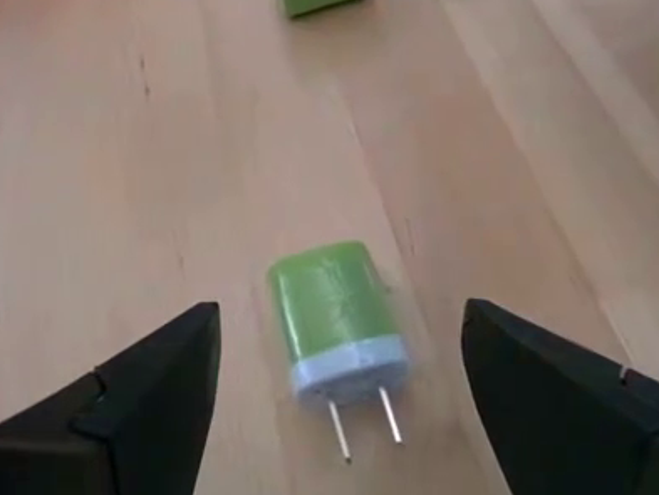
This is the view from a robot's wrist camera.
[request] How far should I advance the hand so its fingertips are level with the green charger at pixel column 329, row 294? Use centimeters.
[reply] 2.4 cm.
